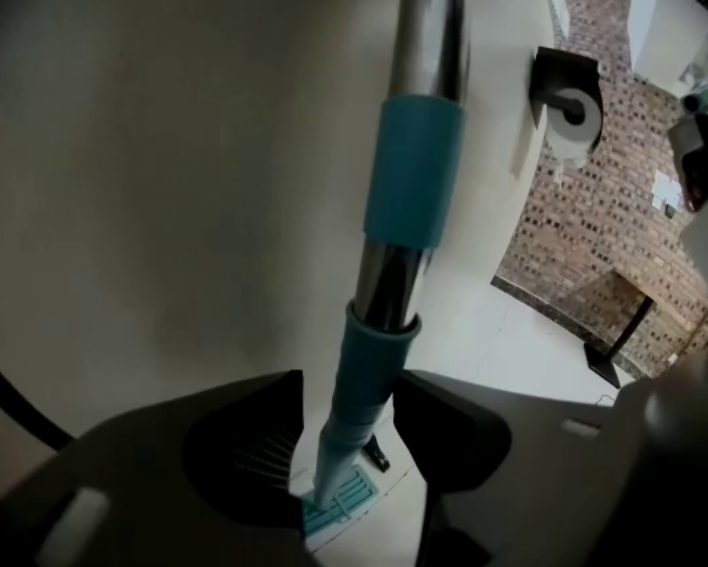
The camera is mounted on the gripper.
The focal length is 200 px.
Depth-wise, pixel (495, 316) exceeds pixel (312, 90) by 1.36 m.
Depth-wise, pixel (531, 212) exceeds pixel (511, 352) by 0.41 m.
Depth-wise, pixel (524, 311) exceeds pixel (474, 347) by 0.49 m.
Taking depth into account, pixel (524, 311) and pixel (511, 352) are 0.79 m apart.
